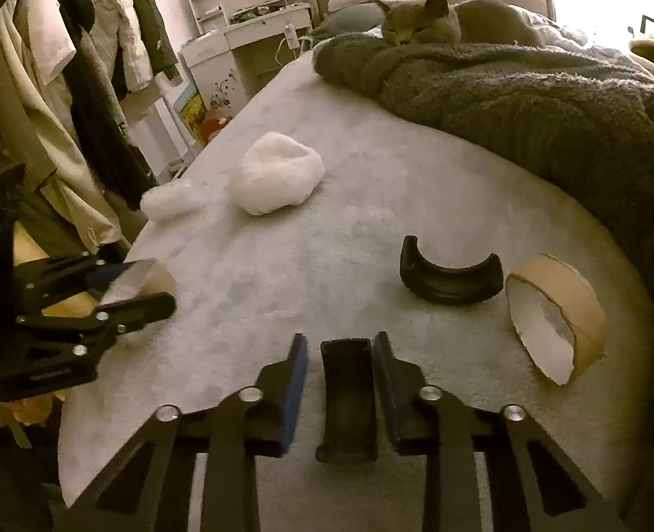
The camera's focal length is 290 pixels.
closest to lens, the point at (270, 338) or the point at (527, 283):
The point at (527, 283).
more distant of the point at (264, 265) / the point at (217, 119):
The point at (217, 119).
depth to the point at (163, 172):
129.3 cm.
